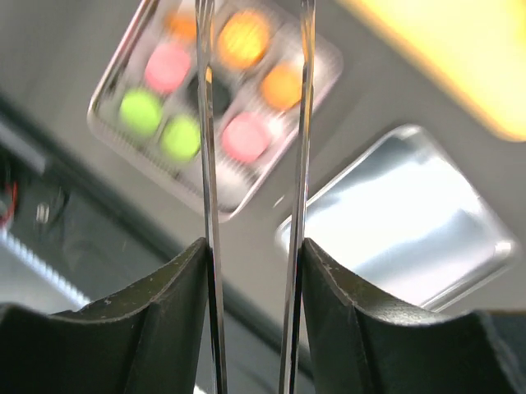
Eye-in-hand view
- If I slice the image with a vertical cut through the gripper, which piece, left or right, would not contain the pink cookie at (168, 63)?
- right
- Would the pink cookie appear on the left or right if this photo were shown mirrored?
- right
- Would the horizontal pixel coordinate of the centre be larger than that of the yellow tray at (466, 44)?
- no
